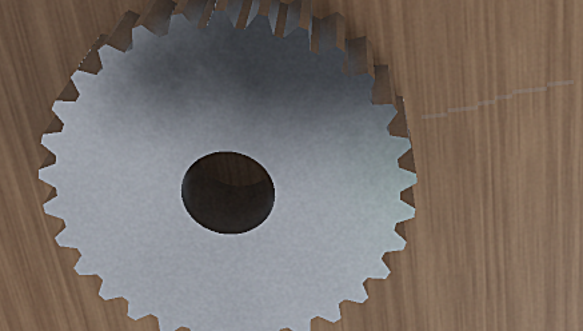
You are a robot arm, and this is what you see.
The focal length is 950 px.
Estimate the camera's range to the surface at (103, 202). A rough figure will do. Roughly 15 centimetres.
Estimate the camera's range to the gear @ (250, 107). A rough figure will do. Roughly 14 centimetres.
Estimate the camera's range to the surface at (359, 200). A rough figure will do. Roughly 15 centimetres.
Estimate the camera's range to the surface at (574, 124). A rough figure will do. Roughly 16 centimetres.
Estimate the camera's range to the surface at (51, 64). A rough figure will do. Roughly 16 centimetres.
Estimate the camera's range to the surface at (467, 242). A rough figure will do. Roughly 17 centimetres.
